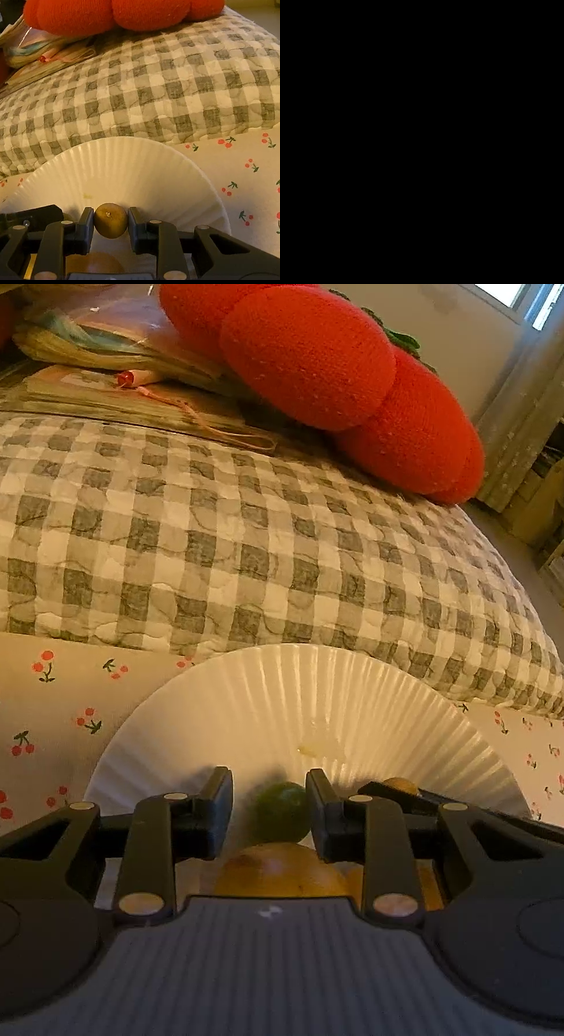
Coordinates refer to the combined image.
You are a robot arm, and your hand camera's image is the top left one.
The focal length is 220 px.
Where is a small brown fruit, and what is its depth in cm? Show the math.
Location: (110, 223)
Opposite edges: (110, 202), (110, 238)
Apparent size = 238 - 202 = 36 px
True size ~ 2.2 cm
Distance from the camera = focal length * true size / apparent size = 220 * 2.2 / 36 = 13.4 cm
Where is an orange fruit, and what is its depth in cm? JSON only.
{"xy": [95, 263], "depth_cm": 12.5}
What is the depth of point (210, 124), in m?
0.198
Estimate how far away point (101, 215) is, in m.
0.127
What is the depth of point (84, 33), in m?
0.281
